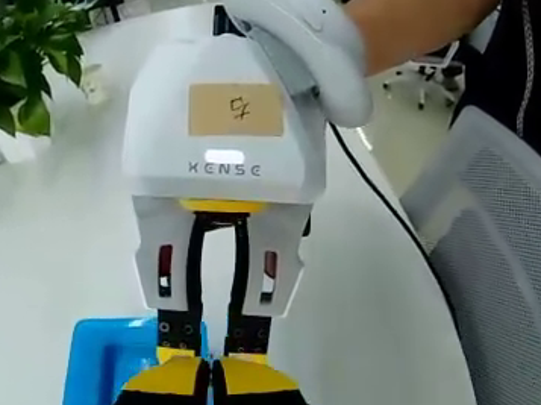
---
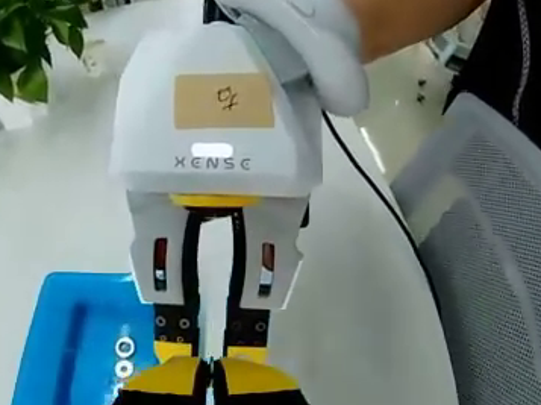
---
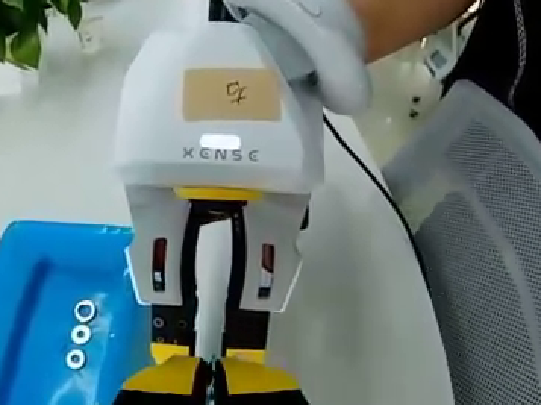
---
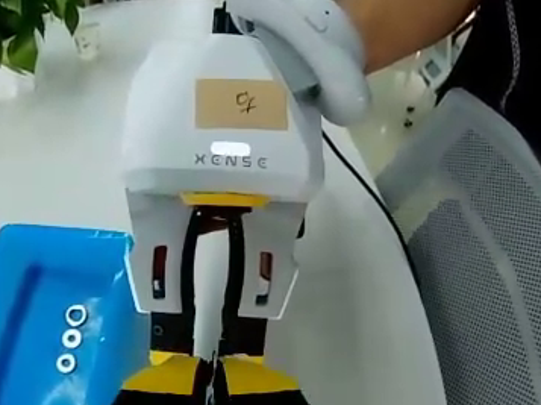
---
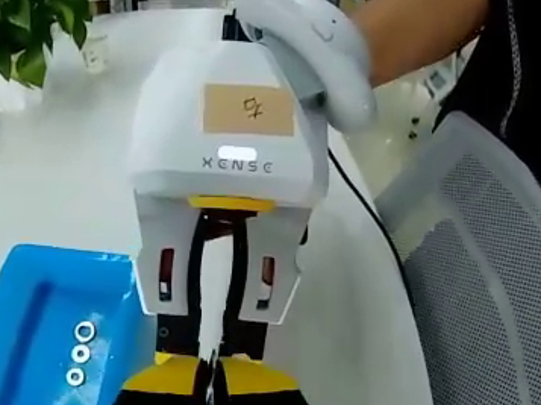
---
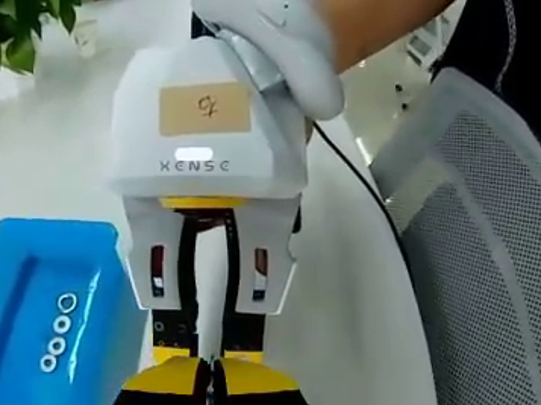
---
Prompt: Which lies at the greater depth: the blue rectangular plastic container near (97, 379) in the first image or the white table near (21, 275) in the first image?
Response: the white table

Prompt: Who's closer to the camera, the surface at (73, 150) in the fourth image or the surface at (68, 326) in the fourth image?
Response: the surface at (68, 326) in the fourth image

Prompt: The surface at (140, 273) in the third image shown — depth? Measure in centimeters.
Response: 14.5 cm

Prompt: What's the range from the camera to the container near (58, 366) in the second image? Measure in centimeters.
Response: 21.2 cm

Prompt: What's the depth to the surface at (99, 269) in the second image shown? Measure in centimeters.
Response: 29.6 cm

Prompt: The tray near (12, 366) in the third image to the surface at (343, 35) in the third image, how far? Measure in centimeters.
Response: 28.3 cm

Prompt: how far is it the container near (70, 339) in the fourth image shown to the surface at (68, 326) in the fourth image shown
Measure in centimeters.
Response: 1.1 cm

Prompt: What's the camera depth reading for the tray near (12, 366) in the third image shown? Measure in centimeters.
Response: 15.9 cm

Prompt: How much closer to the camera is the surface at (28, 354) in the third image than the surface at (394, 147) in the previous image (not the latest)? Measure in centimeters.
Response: 187.3 cm

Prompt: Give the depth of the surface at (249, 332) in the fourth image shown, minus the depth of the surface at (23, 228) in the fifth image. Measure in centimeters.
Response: -12.7 cm

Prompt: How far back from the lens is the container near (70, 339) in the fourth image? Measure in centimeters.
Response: 19.0 cm

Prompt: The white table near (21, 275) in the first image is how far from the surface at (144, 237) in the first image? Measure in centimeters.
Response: 32.2 cm

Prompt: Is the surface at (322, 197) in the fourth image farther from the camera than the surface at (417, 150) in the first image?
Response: no

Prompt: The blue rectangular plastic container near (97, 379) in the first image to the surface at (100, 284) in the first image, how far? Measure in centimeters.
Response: 11.9 cm

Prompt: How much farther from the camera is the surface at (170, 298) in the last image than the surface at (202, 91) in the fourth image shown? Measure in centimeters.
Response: 6.9 cm

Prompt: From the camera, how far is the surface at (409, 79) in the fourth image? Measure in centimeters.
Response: 298.7 cm

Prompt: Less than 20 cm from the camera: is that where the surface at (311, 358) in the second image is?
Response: no

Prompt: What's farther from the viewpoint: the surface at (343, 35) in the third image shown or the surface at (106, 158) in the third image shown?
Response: the surface at (106, 158) in the third image shown

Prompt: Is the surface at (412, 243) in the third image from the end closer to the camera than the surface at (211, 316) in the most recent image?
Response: no

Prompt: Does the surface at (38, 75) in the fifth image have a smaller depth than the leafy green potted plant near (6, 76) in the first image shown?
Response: no

